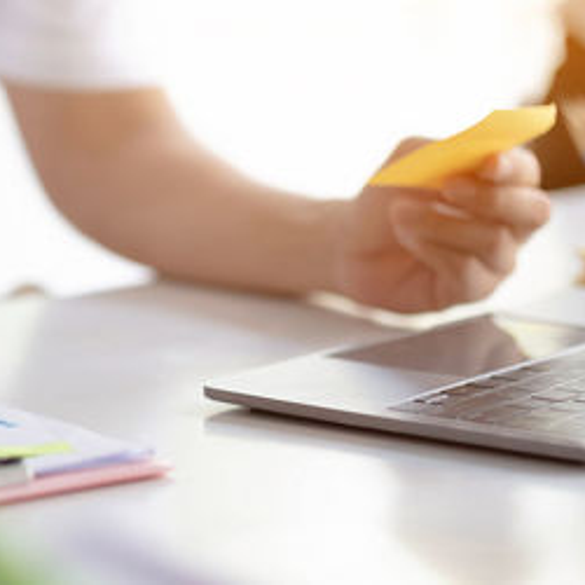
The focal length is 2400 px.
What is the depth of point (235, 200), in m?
1.53
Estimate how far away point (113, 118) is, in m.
1.65
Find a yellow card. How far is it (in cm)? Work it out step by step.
Position in the image: (466, 148)
Endpoints: (370, 183), (555, 111)
Span in pixels = sqrt((555 - 370)^2 + (183 - 111)^2) = 199 px
Real span ≈ 9.8 cm
Depth = focal length * real span / span in pixels = 2400 * 9.8 / 199 = 118.2 cm
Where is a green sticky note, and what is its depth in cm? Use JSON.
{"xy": [10, 452], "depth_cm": 99.8}
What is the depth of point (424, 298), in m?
1.34
